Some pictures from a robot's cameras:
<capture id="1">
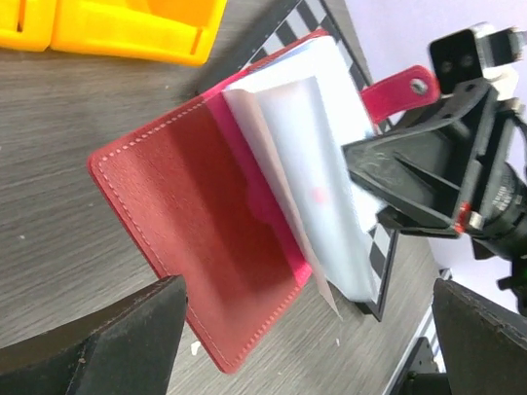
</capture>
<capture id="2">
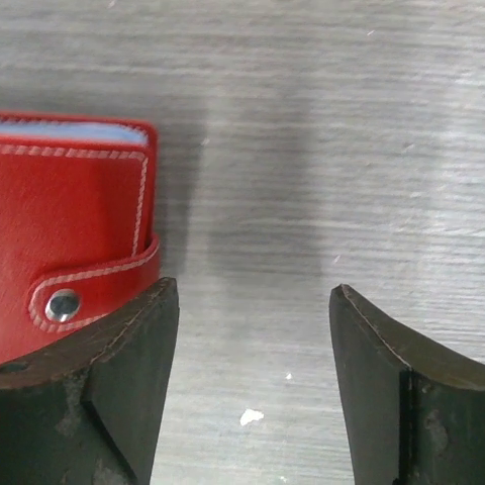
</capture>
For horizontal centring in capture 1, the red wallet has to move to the right.
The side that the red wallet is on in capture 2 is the left.
